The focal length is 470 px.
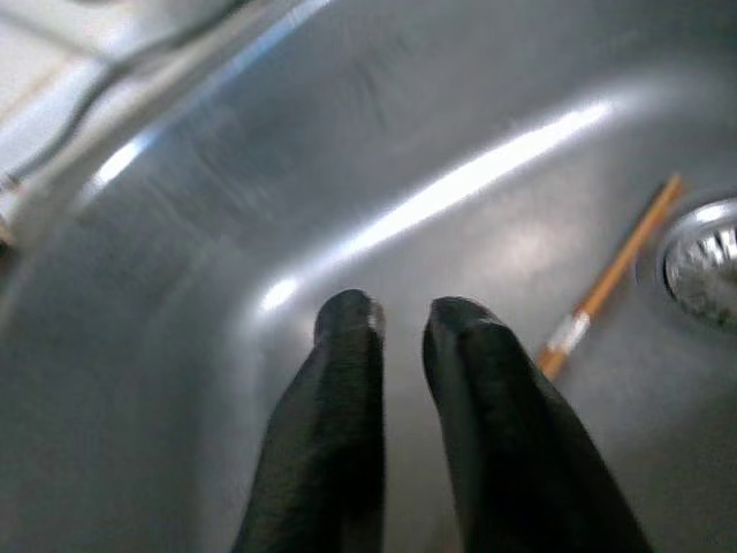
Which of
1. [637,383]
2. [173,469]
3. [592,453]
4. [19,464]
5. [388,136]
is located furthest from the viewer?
[388,136]

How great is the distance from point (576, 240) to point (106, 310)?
0.32m

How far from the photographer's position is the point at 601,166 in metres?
0.33

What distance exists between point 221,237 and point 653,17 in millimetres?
324

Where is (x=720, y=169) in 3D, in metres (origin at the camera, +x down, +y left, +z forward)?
(-0.063, -0.224, 0.291)

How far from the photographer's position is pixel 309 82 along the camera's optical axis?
0.989ft

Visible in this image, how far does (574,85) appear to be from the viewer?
13.07 inches

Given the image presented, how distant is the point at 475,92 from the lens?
32.9 cm

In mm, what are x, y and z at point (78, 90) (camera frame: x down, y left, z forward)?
(-141, 228, 359)

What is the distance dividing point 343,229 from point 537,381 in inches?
12.59

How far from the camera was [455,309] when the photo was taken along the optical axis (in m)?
0.09

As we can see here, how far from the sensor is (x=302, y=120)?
0.32 metres

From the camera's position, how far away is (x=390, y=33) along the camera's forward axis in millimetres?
293

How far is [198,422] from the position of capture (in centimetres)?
32.7

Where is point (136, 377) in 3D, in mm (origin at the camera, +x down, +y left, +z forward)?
(72, 156, 306)

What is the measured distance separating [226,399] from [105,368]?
0.09 m

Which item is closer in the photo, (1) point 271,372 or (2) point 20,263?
(2) point 20,263

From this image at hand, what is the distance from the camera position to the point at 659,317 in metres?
0.27

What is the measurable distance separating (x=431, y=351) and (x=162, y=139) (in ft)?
0.90

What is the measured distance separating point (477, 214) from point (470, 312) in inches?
11.45

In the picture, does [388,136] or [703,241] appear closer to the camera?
[703,241]

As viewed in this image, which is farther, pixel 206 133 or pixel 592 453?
pixel 206 133

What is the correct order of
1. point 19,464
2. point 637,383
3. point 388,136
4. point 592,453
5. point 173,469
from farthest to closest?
point 388,136
point 173,469
point 637,383
point 19,464
point 592,453
